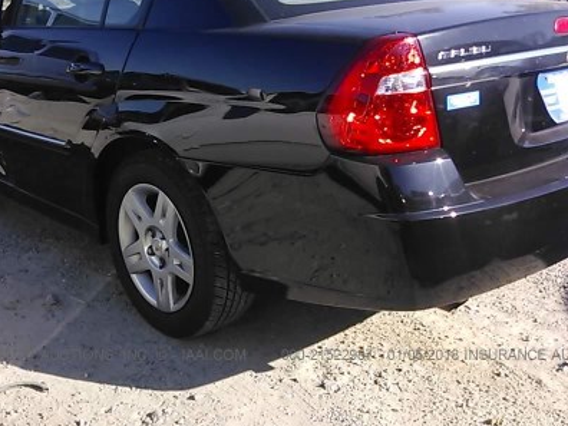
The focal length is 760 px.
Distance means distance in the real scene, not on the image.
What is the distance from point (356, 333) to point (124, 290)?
3.40ft

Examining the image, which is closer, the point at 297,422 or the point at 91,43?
the point at 297,422

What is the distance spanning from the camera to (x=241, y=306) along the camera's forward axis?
2801mm

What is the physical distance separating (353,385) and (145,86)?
1.31m

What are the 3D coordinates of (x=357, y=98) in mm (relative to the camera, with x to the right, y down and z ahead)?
(212, -330, 2177)

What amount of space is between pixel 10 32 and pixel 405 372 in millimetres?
2374

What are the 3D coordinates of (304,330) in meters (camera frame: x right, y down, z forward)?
(0.08, 0.47, 3.08)

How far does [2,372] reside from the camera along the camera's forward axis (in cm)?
283

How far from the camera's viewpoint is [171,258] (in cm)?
289

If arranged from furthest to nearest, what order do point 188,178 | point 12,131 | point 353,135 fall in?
point 12,131 → point 188,178 → point 353,135

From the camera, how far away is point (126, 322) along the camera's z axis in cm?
316

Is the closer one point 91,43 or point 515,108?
point 515,108

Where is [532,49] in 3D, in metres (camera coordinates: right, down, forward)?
(0.81, -0.53, 2.46)

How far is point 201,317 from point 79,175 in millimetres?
867

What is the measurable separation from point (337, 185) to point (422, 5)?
3.00 ft

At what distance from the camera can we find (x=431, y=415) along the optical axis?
8.36ft

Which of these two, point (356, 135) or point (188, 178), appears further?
point (188, 178)

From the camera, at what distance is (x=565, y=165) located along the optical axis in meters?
2.59

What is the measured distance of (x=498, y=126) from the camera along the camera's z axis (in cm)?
240

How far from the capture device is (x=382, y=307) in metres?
2.35

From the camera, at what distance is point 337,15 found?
2557mm

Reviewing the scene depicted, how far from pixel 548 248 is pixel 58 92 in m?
2.05

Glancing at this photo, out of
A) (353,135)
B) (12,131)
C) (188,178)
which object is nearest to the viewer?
(353,135)
